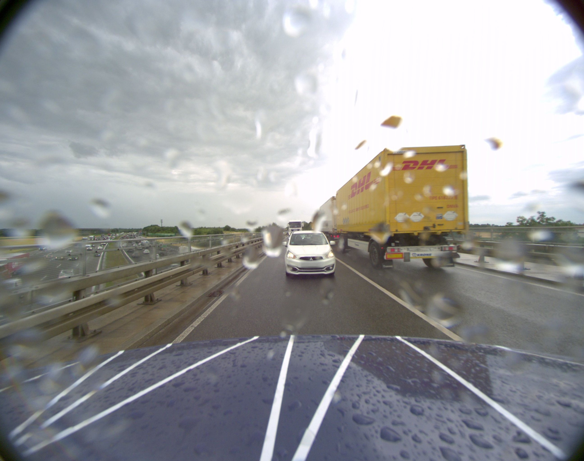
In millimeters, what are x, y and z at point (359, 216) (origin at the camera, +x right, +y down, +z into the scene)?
(2860, -703, 8885)

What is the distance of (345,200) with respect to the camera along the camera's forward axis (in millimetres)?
11230

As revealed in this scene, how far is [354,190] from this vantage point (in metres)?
9.36

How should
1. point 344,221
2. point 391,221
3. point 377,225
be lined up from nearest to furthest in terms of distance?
1. point 391,221
2. point 377,225
3. point 344,221

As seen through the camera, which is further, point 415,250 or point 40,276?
point 40,276

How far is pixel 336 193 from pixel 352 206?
11.0 feet

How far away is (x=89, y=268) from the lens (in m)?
3.95

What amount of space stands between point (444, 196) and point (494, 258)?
5.87 feet

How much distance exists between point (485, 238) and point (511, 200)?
0.95 meters

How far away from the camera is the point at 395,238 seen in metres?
5.78

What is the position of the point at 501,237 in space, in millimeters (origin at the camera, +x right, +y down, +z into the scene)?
(4390, 97, 4312)

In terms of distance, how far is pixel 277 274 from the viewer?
7685mm

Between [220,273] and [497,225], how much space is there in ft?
26.2

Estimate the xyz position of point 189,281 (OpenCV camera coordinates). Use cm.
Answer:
(-261, 121, 514)

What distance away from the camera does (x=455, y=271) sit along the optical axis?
4588 millimetres

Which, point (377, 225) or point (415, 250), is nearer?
point (415, 250)

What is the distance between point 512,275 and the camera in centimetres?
460

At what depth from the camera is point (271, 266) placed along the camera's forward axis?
9.46 meters

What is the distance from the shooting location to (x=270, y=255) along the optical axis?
44.7ft

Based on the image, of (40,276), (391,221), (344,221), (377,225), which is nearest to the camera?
(391,221)

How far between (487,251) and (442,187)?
2094 millimetres

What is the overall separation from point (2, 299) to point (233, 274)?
506 centimetres

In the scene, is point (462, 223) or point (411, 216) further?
point (411, 216)
